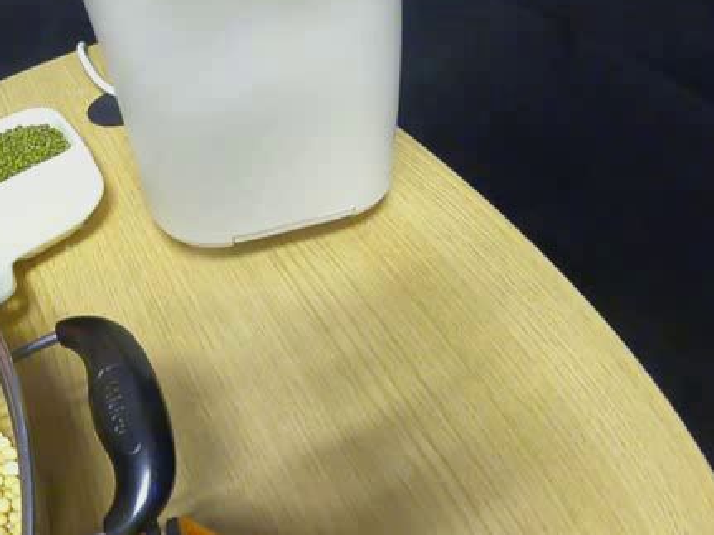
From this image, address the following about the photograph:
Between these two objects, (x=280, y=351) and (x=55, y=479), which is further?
(x=280, y=351)

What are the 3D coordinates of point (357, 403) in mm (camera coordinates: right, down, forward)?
(2, 57, 195)

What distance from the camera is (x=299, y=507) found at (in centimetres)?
16.6

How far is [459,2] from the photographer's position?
587 mm

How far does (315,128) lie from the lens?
0.198 m

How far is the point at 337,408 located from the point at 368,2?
16.6 cm

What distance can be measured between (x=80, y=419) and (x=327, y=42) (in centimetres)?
18.6

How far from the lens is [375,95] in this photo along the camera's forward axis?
0.199 meters

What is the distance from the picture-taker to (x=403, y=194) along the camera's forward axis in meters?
0.273

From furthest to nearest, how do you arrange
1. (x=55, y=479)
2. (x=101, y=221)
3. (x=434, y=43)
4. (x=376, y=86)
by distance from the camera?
1. (x=434, y=43)
2. (x=101, y=221)
3. (x=376, y=86)
4. (x=55, y=479)

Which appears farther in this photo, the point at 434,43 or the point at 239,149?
the point at 434,43

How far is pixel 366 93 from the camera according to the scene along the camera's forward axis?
196mm

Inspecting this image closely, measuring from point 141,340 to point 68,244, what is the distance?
84 mm

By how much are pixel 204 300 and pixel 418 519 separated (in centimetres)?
13.6

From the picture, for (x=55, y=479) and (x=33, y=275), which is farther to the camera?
(x=33, y=275)

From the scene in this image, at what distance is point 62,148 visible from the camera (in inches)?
11.07

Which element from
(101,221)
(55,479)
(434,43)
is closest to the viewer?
(55,479)

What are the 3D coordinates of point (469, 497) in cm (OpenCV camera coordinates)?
(4.8, 8.9, 17.3)

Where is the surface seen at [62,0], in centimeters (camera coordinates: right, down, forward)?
(-27.0, -32.5, 42.1)

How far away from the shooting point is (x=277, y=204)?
220mm

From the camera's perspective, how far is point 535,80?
0.629 metres

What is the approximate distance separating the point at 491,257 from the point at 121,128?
0.802 ft

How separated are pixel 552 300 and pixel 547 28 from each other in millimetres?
508
